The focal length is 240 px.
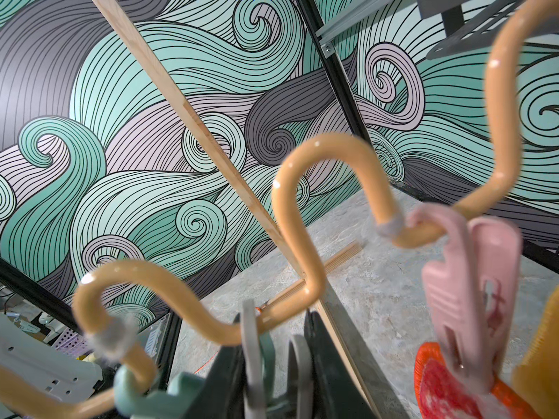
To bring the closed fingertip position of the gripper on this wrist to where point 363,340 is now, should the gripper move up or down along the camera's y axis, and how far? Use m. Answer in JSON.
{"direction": "down", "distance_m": 0.151}

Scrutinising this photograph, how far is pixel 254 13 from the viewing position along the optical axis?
563mm

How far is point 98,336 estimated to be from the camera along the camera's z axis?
8.2cm

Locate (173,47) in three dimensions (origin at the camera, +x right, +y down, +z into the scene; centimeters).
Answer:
(-25.7, -36.5, 55.9)

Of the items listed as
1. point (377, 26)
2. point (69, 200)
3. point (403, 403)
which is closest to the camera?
point (403, 403)

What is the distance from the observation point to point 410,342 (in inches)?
13.84

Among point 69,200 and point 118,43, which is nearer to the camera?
point 118,43

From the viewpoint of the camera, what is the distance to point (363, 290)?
0.459 meters

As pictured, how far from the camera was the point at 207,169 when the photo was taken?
2.181 feet

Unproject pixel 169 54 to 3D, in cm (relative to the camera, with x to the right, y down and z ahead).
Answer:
(-26.6, -35.1, 56.2)

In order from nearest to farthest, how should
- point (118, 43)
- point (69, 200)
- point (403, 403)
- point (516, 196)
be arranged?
point (403, 403) → point (516, 196) → point (118, 43) → point (69, 200)

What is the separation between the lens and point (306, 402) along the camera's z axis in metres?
0.068

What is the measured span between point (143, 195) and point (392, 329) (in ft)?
2.184

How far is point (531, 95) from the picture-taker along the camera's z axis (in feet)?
0.900

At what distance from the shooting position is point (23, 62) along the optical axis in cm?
51.7

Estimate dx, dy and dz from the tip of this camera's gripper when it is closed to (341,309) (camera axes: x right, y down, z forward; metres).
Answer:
(0.121, 0.129, 0.361)

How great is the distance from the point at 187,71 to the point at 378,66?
447mm

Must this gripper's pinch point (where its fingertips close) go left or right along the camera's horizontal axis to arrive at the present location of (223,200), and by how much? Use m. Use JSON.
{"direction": "left", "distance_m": 0.167}

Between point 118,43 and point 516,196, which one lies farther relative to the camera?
point 118,43

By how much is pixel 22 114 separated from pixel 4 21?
0.176 metres

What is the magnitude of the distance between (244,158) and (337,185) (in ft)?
0.999

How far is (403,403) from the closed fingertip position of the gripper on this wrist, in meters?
0.320

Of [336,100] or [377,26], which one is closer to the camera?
[377,26]

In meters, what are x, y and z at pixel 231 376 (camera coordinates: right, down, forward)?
(-0.013, 0.043, 0.065)

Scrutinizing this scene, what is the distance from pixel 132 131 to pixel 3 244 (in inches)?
19.04

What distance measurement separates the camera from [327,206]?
773 millimetres

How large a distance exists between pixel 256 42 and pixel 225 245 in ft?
1.773
